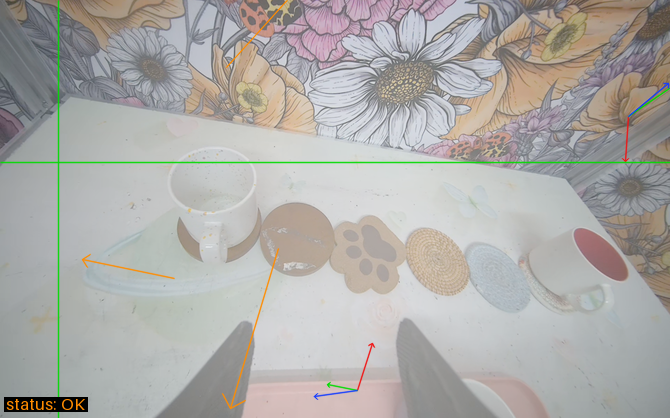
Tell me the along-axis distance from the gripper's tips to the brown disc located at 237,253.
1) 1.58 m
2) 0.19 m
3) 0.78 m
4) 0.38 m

2

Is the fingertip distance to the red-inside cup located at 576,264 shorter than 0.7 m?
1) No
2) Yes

2

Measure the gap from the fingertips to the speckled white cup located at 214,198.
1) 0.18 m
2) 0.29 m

2

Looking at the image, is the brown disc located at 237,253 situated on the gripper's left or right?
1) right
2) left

2

